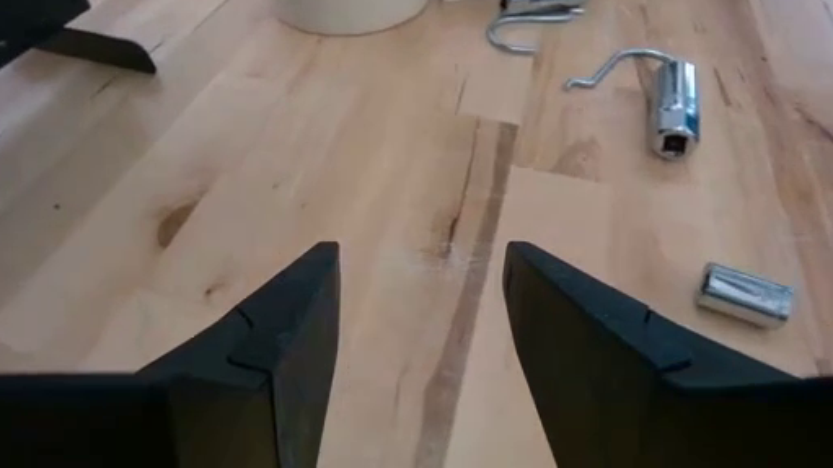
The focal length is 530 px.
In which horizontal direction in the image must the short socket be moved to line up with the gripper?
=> Left
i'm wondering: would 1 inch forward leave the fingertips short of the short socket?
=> Yep
